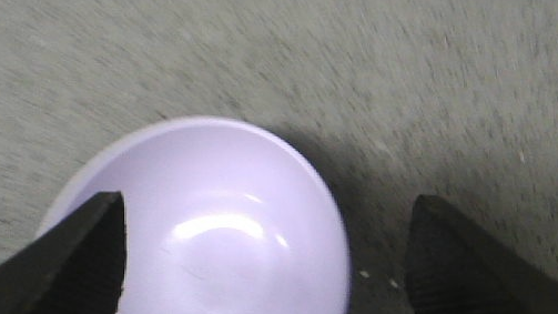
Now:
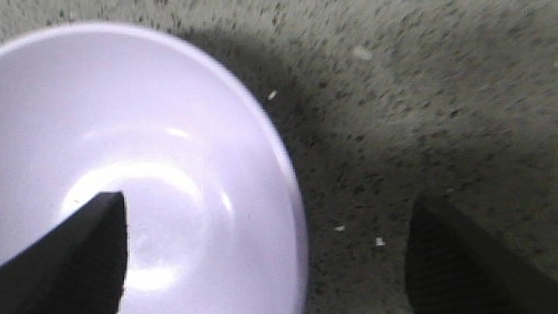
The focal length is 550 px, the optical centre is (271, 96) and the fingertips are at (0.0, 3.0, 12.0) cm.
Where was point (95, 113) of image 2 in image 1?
[193, 183]
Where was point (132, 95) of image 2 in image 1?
[221, 170]
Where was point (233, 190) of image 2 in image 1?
[292, 242]
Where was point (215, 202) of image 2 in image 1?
[276, 252]
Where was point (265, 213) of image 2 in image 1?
[316, 260]
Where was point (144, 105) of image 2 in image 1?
[229, 177]
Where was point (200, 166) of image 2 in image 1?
[267, 223]
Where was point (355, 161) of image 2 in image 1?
[377, 225]
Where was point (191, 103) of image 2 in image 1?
[263, 176]
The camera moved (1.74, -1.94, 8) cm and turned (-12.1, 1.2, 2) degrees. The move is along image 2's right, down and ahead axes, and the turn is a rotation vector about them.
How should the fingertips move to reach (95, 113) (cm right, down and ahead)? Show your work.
In image 1: (193, 183)
Lens distortion: small
Without the rotation = (193, 183) rotated by (12.1, -1.2, -2) degrees = (183, 69)
Disparity in x = 183 - 95 = 88 px
Pixels from centre = 183 - 271 = -88 px
Depth = (focal length · move right - pixels from centre · move ahead) / disparity = (550 · 1.74 - (-88) · 8) / 88 = (957 - (-704)) / 88 = 1661 / 88 = 18.9 cm
Right of the camera = (x - centre x) · depth / focal length = (95 - 271) · 18.9 / 550 = -6.0 cm
Down from the camera = (y - centre y) · depth / focal length = (113 - 96) · 18.9 / 550 = 0.6 cm
From the fingertips = (right, down, depth) - fingertips = (-6.0, 0.6, 18.9) - (0.0, 3.0, 12.0) = (-6.0, -2.4, 6.9) cm
Is that point where the fingertips would close? no
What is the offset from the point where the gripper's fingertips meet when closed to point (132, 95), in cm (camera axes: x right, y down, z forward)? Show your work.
In image 1: (221, 170)
Lens distortion: small
Without the rotation = (221, 170) rotated by (12.1, -1.2, -2) degrees = (210, 55)
Disparity in x = 210 - 132 = 78 px
Pixels from centre = 210 - 271 = -61 px
Depth = (focal length · move right - pixels from centre · move ahead) / disparity = (550 · 1.74 - (-61) · 8) / 78 = (957 - (-488)) / 78 = 1445 / 78 = 18.5 cm
Right of the camera = (x - centre x) · depth / focal length = (132 - 271) · 18.5 / 550 = -4.7 cm
Down from the camera = (y - centre y) · depth / focal length = (95 - 96) · 18.5 / 550 = 0.0 cm
From the fingertips = (right, down, depth) - fingertips = (-4.7, 0.0, 18.5) - (0.0, 3.0, 12.0) = (-4.7, -3.0, 6.5) cm
Is that point where the fingertips would close? no
